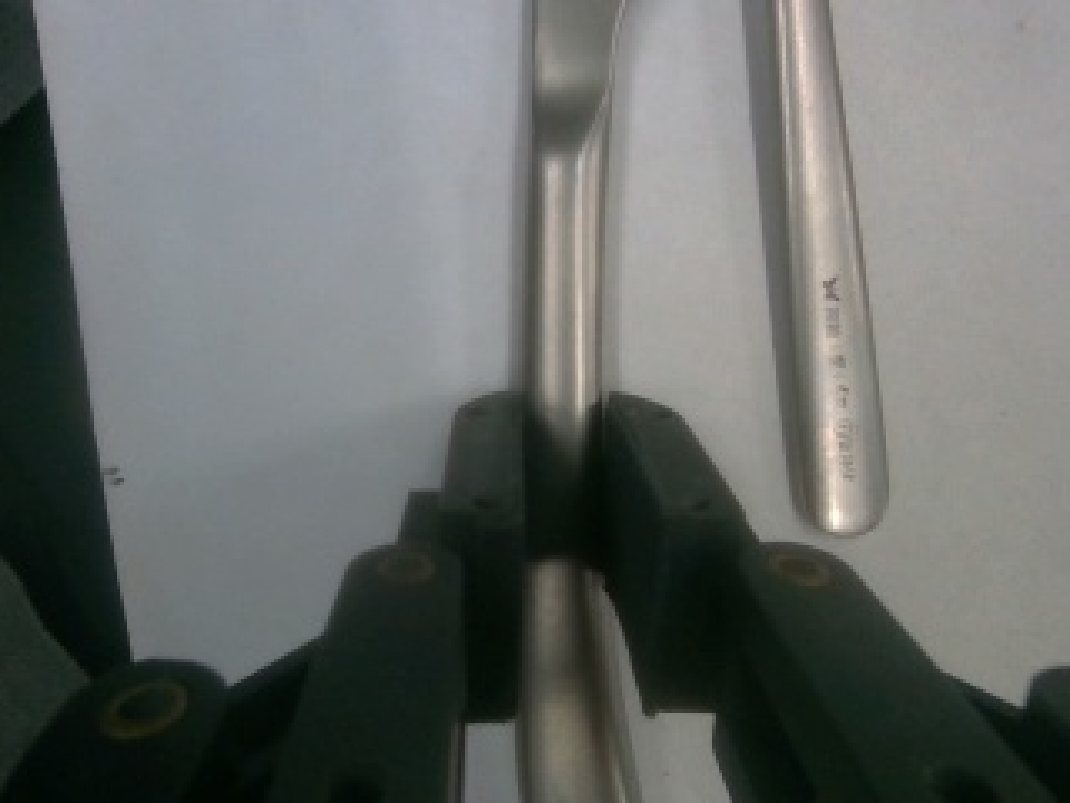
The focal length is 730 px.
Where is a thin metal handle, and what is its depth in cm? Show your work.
Location: (834, 359)
Endpoints: (791, 269), (861, 264)
Apparent size = √((861 - 791)² + (269 - 264)²) = 70 px
Actual size ≈ 1.1 cm
Distance from the camera = focal length × actual size / apparent size = 730 × 1.1 / 70 = 11.5 cm
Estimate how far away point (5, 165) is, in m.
0.15
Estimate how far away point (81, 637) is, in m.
0.16
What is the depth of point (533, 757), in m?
0.09
